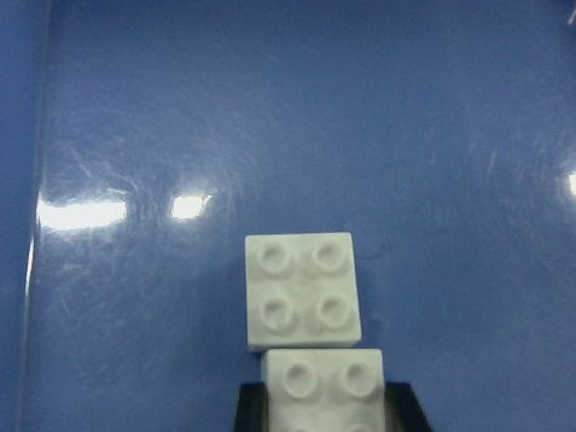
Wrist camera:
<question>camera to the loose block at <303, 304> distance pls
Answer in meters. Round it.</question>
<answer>0.16 m</answer>
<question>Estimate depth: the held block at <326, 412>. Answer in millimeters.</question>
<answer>147 mm</answer>
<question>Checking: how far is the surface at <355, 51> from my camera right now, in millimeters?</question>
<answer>214 mm</answer>
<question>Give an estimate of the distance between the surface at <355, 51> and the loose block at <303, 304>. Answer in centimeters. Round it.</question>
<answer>11 cm</answer>
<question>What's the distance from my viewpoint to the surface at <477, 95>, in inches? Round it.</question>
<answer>8 in</answer>
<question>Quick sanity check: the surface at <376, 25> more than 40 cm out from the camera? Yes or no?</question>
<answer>No</answer>
